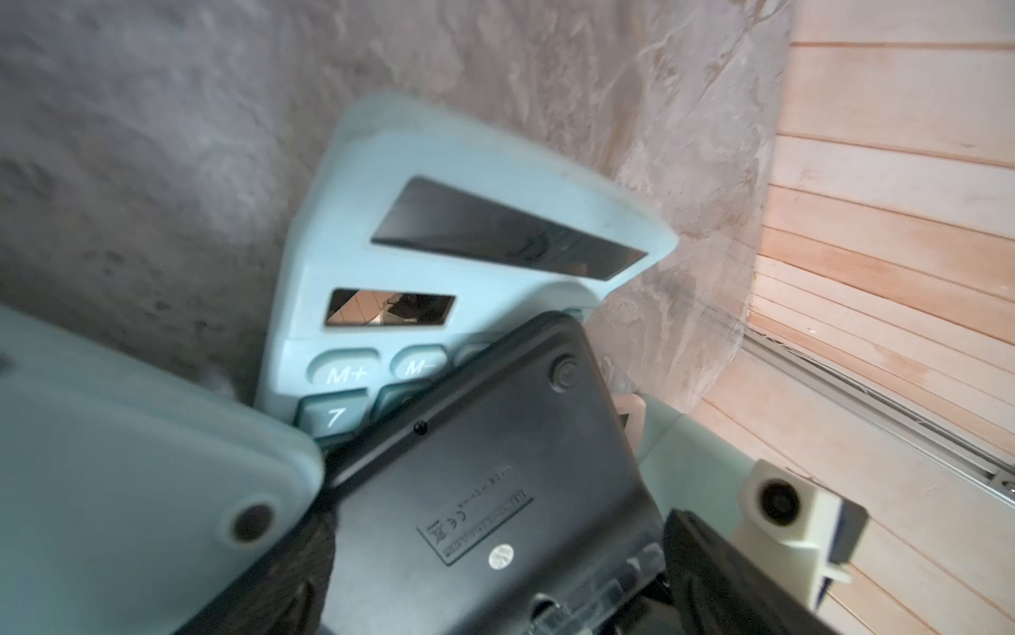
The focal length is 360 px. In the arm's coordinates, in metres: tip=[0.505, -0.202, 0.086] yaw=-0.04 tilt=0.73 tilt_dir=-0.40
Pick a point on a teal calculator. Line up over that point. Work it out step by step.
Teal calculator: pixel (467, 247)
Where the gripper would land: (473, 492)
Gap right in the picture ≈ 0.016 m
Gap up in the picture ≈ 0.060 m
Picture right, in the arm's axes = (cos(yaw), sin(yaw)) = (cos(-0.04), sin(-0.04)) = (0.999, -0.040)
Picture up, in the arm's axes = (-sin(yaw), cos(yaw)) = (0.040, 0.999)
Move = gap right * picture right + gap up * picture up = 0.016 * (0.999, -0.040) + 0.060 * (0.040, 0.999) = (0.018, 0.059) m
New position = tip + move = (0.505, -0.202) + (0.018, 0.059) = (0.523, -0.143) m
Length of the move = sqrt(0.018^2 + 0.059^2) = 0.062 m
Lined up before moving (within 0.02 m)? 0.062 >= 0.02, so no
